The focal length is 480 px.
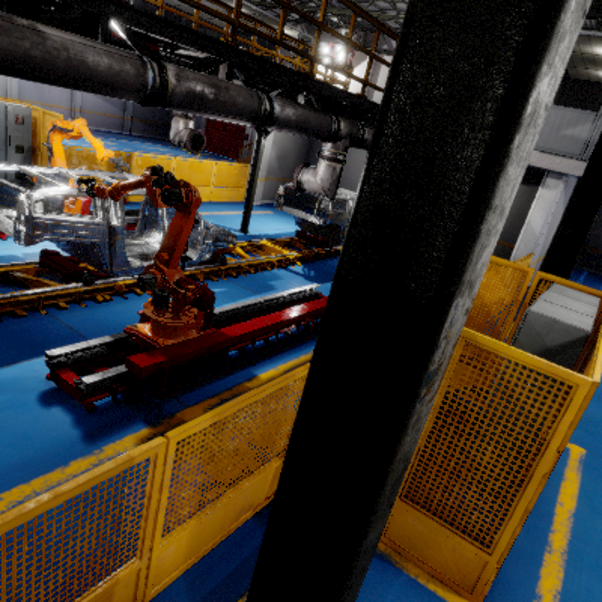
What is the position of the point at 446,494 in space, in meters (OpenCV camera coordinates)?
(1.25, 1.68, 4.12)

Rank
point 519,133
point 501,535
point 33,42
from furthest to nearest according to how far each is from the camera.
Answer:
point 33,42 > point 501,535 > point 519,133

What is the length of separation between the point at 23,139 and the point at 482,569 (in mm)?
14649

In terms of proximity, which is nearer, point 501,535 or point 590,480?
point 501,535

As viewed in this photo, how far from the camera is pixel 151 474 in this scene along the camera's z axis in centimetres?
292

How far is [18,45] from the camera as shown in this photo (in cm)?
410

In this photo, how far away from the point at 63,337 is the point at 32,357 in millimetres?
663

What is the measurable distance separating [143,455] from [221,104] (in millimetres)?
4863

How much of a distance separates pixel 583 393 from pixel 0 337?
6594 millimetres

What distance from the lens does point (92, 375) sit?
527 cm

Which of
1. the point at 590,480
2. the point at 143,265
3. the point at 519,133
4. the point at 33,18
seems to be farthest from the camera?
the point at 143,265

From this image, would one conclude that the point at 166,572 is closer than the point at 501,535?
Yes

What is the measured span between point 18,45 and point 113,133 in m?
32.6

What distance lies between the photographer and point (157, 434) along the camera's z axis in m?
5.20

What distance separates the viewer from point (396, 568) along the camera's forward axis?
14.0 feet

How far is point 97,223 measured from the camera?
23.9ft

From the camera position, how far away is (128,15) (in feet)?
17.8

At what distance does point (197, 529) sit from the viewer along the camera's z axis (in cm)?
369

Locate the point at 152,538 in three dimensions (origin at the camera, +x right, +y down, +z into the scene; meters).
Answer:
(-1.01, 1.62, 3.19)

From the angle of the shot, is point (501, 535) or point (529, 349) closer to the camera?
point (501, 535)

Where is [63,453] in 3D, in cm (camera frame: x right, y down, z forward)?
(-232, 150, 460)

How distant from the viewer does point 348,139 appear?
910cm

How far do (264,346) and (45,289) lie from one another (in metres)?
3.48
